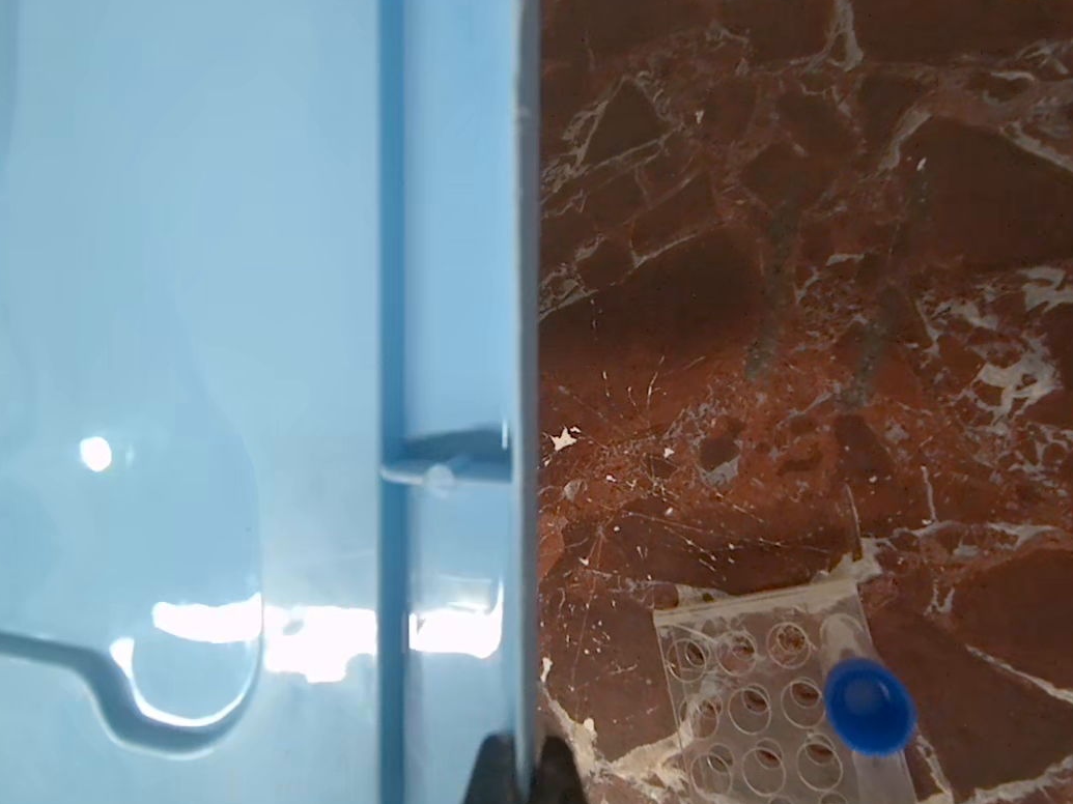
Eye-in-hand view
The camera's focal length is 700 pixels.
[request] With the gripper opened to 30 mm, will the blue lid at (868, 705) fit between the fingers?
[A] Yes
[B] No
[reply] A
